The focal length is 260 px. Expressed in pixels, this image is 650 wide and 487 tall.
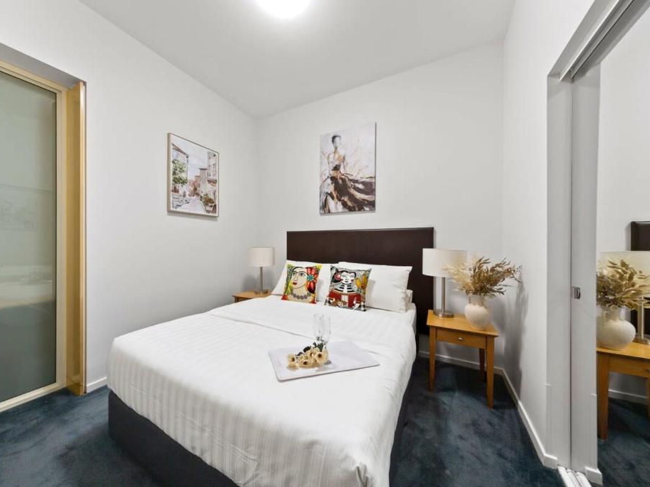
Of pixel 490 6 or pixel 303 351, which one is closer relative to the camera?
pixel 303 351

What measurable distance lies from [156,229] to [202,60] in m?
1.72

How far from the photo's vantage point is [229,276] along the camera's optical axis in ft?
10.8

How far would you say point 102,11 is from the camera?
1.95 meters

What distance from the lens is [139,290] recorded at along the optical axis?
228 centimetres

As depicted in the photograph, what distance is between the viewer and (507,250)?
2.25 metres

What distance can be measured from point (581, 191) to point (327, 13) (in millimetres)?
2079

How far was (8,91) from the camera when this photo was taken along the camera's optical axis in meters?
1.68

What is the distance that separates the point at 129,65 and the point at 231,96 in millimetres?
1126

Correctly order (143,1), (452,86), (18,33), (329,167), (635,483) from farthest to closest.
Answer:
1. (329,167)
2. (452,86)
3. (143,1)
4. (18,33)
5. (635,483)

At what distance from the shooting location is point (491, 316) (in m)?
2.35

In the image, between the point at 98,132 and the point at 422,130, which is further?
the point at 422,130

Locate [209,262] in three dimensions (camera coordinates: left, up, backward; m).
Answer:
(1.37, -0.23, -3.00)

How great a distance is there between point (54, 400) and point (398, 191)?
3.37 metres

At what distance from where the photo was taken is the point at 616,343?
124cm

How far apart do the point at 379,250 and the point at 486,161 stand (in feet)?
4.15

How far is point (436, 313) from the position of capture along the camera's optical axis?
2.40 meters

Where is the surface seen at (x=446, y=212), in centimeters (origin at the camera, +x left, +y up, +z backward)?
(-116, 30, -262)

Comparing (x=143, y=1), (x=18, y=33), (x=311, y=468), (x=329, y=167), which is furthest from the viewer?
(x=329, y=167)

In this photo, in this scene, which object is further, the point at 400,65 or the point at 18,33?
the point at 400,65

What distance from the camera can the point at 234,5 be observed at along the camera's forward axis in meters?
1.93

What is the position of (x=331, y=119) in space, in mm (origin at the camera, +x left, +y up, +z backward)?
(-61, 1492, -3165)

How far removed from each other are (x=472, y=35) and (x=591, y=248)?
6.82 ft
